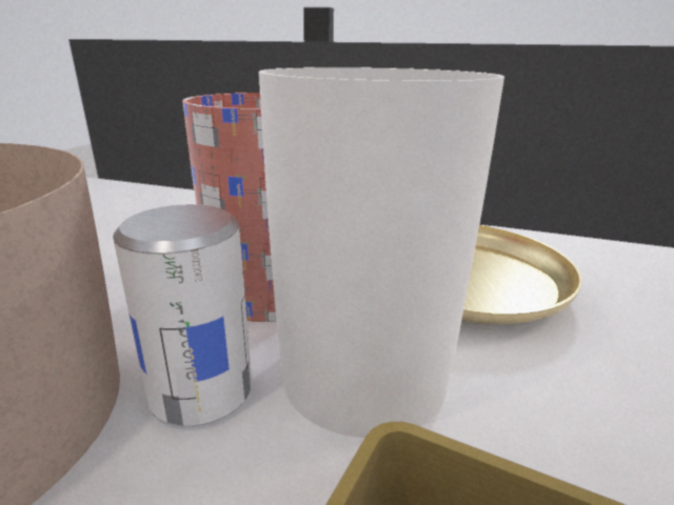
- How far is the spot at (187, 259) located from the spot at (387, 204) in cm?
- about 10.2 cm
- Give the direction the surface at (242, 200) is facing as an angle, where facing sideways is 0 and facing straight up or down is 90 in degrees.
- about 0°
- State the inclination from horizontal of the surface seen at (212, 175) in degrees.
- about 90°
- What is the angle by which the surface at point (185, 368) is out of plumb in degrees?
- about 0°
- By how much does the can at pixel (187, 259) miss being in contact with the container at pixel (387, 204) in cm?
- about 1.7 cm
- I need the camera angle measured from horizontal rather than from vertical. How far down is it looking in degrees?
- about 25°
